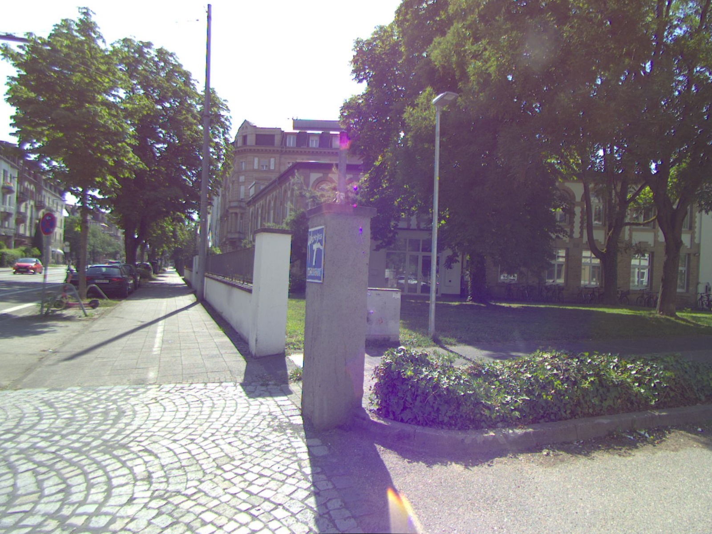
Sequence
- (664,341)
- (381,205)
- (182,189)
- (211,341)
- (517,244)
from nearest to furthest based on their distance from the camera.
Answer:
(211,341) → (664,341) → (517,244) → (381,205) → (182,189)

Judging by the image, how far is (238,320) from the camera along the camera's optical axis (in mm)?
8427

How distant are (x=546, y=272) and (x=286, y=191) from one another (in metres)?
19.1

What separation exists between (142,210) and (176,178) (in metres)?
7.28

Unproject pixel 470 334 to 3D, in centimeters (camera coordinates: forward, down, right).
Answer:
(902, 135, 237)

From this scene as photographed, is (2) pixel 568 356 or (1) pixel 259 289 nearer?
(1) pixel 259 289

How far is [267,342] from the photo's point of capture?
6.77 metres

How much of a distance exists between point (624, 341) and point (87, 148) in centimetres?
1544

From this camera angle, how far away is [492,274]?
27.1 meters

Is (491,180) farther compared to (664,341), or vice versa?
(491,180)

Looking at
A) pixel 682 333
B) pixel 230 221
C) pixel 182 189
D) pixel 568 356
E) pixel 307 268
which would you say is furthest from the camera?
pixel 230 221

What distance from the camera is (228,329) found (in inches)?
365

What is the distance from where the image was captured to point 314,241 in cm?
401

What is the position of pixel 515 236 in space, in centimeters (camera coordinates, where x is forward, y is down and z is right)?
(1433, -95, 524)

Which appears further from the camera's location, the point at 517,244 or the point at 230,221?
the point at 230,221

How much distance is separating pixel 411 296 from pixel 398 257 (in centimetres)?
732

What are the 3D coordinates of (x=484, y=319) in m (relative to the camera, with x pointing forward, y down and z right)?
(11.56, 1.34, 3.43)

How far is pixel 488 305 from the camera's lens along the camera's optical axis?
1647 centimetres

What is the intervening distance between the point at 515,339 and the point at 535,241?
6861 millimetres

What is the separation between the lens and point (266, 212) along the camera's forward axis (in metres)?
37.8

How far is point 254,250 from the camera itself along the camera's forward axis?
22.5ft

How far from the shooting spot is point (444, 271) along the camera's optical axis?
2534 centimetres

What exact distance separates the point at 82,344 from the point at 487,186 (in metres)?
9.88
